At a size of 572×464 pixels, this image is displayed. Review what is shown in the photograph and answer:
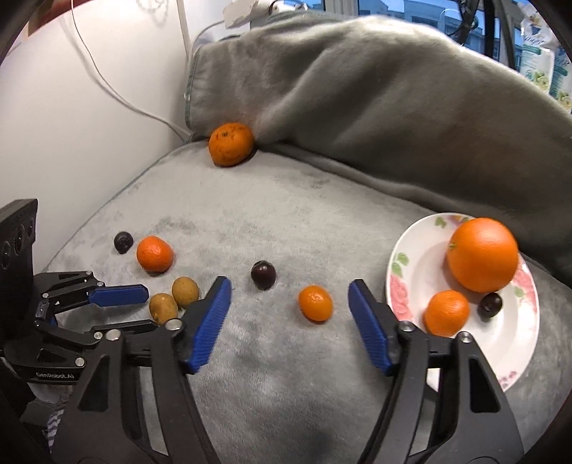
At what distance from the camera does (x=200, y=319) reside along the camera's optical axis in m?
0.080

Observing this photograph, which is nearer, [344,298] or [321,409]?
[321,409]

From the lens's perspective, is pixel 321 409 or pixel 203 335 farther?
pixel 321 409

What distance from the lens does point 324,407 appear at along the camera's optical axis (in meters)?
0.110

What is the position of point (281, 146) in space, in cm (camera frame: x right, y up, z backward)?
(-0.9, 12.0, -32.0)

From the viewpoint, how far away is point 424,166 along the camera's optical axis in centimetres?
21.0

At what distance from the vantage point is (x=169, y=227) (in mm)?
243

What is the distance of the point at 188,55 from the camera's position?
306 millimetres

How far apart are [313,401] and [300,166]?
273mm

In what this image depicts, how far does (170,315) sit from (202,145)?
0.324 m

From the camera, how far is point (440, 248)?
0.173 meters

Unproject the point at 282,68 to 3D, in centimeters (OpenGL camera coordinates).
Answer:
(-0.7, 19.4, -22.2)

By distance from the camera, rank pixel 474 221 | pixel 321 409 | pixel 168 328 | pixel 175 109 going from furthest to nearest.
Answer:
pixel 175 109 → pixel 474 221 → pixel 321 409 → pixel 168 328

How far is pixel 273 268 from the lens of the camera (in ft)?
0.591

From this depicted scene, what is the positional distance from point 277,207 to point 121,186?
31.9cm

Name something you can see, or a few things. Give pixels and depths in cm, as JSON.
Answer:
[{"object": "small mandarin", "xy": [315, 303], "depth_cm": 15.2}]

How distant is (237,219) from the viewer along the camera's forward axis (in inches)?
9.52

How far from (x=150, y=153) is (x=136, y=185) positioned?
0.246ft
